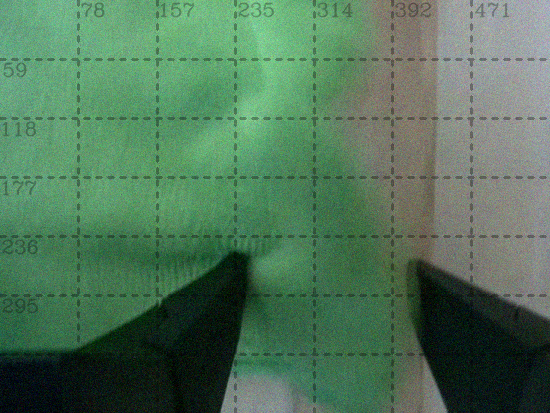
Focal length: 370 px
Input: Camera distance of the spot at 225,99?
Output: 11.1 cm
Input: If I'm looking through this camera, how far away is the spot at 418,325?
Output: 9.4 cm
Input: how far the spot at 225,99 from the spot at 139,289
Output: 6.3 cm
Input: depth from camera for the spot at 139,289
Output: 11.3 cm
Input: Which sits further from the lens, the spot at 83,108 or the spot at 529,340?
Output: The spot at 83,108
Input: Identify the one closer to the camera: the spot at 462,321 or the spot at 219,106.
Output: The spot at 462,321
